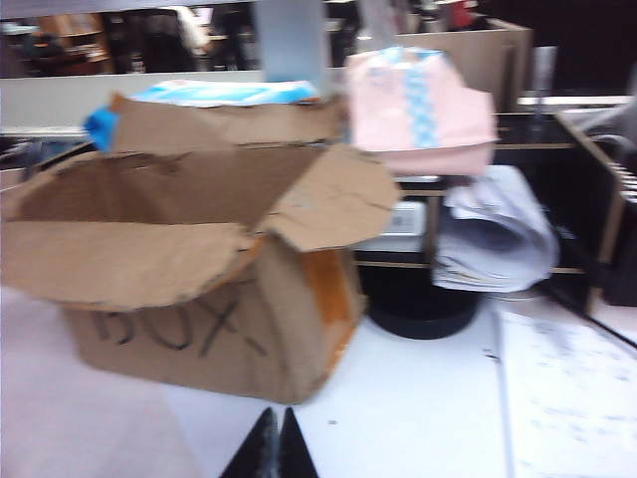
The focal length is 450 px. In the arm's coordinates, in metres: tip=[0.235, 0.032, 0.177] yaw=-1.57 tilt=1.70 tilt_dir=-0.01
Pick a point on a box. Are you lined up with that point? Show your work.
Box: at (190, 269)
Going straight down, the gripper lands: below the picture
Offset right in the picture ≈ -0.057 m
Offset up in the picture ≈ 0.113 m
Picture right, in the arm's axes = (cos(yaw), sin(yaw)) = (cos(-1.57), sin(-1.57)) = (0.001, -1.000)
Picture up, in the arm's axes = (-sin(yaw), cos(yaw)) = (1.000, 0.001)
Move = offset right × picture right + offset up × picture up = -0.057 × (0.001, -1.000) + 0.113 × (1.000, 0.001) = (0.113, 0.057) m
Goal = tip + move = (0.235, 0.032) + (0.113, 0.057) = (0.348, 0.089) m
Distance to move = √(0.113² + 0.057²) = 0.127 m
Lined up (within 0.02 m)? 0.127 ≥ 0.02, so no
